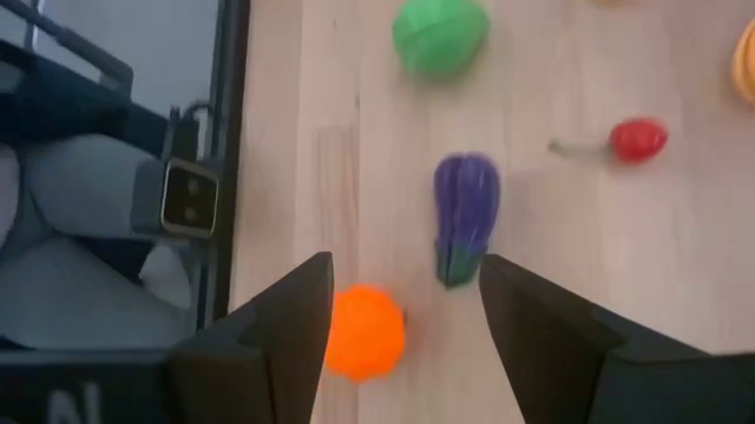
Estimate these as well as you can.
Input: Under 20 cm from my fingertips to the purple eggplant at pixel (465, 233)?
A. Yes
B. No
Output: A
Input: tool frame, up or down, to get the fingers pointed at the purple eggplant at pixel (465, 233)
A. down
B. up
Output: A
